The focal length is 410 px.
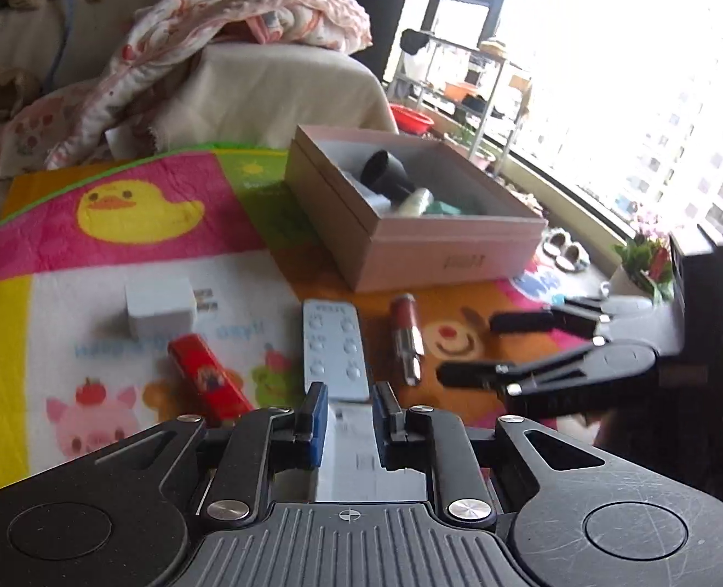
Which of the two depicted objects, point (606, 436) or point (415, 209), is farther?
point (415, 209)

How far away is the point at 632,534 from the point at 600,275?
6.811ft

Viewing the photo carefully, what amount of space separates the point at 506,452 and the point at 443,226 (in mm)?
236

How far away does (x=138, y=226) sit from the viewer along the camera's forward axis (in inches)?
11.98

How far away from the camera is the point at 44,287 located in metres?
0.219

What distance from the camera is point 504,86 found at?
2.052m

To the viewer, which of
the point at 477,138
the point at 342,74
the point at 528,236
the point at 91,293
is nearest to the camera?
the point at 91,293

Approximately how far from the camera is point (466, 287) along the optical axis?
0.359m

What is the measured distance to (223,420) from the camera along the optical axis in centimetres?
18.9

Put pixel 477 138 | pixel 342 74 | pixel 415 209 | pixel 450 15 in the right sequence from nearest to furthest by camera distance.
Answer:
1. pixel 415 209
2. pixel 342 74
3. pixel 477 138
4. pixel 450 15

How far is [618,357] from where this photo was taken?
0.601 ft

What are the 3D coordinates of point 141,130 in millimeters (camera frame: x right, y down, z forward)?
(-273, -204, 429)

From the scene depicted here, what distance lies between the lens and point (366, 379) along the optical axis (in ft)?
0.786

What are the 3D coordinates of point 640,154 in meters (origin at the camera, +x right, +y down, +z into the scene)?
(1.592, -0.782, 1.841)

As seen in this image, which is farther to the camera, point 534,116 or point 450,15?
point 450,15

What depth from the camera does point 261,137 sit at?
1.642ft

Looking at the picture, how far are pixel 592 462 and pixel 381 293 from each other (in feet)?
0.821

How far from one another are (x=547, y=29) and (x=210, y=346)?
2764 mm

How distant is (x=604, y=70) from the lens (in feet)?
6.059

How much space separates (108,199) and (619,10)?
2667 millimetres

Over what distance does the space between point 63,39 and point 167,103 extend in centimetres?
66.3

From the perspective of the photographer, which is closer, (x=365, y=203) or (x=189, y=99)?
(x=365, y=203)

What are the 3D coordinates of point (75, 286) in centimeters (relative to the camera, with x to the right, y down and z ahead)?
(-19.5, -0.4, 23.1)
